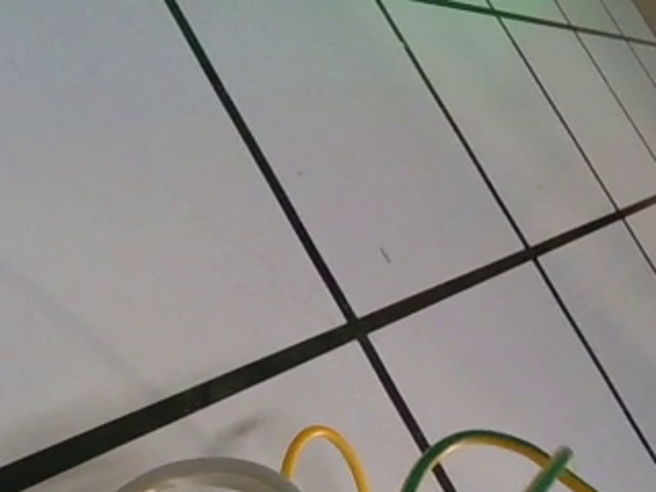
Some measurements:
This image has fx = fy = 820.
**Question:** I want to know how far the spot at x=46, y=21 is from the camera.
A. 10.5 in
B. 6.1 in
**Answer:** B

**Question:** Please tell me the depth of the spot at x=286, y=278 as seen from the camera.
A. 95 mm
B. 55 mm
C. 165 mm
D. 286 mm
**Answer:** C

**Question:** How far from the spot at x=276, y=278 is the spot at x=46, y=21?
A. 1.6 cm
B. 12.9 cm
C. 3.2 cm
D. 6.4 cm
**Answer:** D

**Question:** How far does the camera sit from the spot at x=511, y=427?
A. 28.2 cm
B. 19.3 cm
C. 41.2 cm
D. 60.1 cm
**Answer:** B

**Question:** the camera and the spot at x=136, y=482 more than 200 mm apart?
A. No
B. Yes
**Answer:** A

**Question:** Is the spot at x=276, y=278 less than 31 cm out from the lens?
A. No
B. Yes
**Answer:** B

